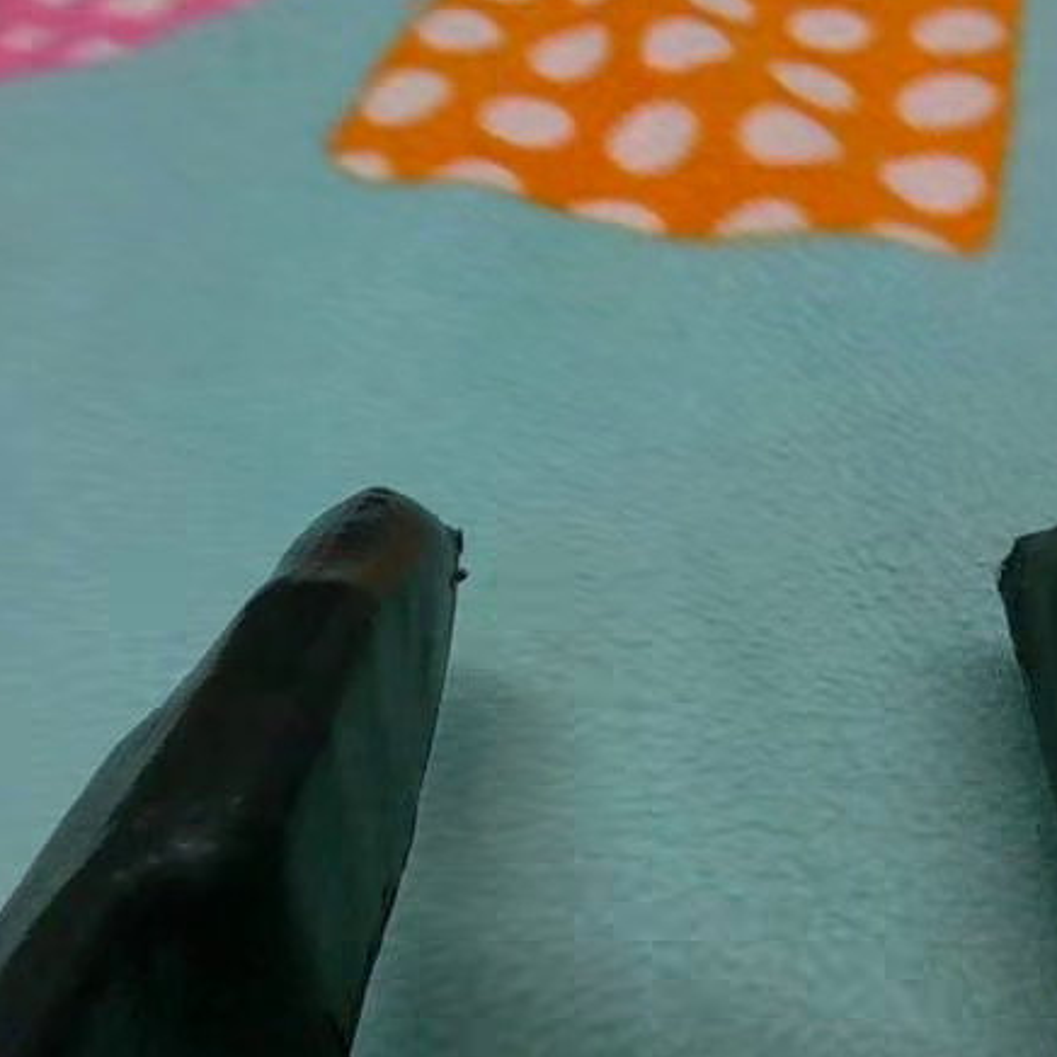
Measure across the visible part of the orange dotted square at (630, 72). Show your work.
True size ≈ 13.6 cm
Opposite edges: (381, 58), (1013, 94)
Size in pixels = √((1013 - 381)² + (94 - 58)²) = 633 px
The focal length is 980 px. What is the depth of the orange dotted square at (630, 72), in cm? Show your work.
Distance = focal length × true size / size in pixels = 980 × 13.6 / 633 = 21.1 cm
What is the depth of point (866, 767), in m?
0.114
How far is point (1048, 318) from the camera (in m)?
0.158
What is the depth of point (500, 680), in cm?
12.3
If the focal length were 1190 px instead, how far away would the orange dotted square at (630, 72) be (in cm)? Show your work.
Distance = focal length × true size / size in pixels = 1190 × 13.6 / 633 = 25.6 cm
